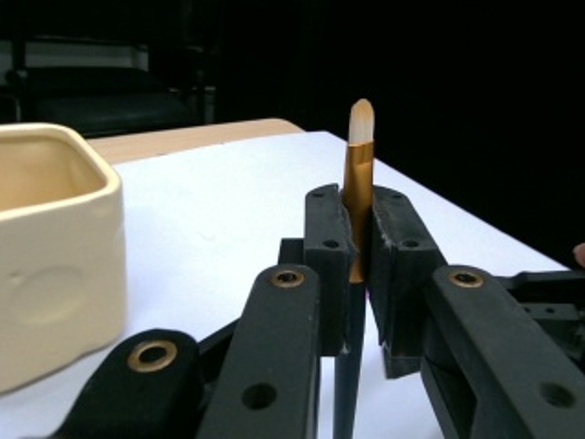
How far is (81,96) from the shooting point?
3.510ft

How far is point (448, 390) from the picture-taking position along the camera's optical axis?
0.07 m

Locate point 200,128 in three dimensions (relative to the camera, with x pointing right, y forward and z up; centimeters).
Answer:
(-13.0, 57.8, 12.9)

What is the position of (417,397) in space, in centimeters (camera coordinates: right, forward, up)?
(8.3, 25.4, -11.7)

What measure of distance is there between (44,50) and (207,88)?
617mm

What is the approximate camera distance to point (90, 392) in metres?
0.06

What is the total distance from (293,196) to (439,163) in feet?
2.73

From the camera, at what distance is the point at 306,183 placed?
46.4 cm

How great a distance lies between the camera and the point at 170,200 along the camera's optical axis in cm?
38.5

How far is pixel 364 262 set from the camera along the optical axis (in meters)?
0.11

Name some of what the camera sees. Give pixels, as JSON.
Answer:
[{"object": "paintbrush", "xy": [357, 174]}]

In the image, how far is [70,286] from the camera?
199 millimetres

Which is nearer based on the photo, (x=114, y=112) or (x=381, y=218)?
(x=381, y=218)

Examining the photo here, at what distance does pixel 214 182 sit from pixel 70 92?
2.814 feet

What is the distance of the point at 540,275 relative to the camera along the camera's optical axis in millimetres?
183

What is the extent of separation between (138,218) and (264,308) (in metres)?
0.31

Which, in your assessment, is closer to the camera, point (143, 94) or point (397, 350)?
point (397, 350)

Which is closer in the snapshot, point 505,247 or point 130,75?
point 505,247
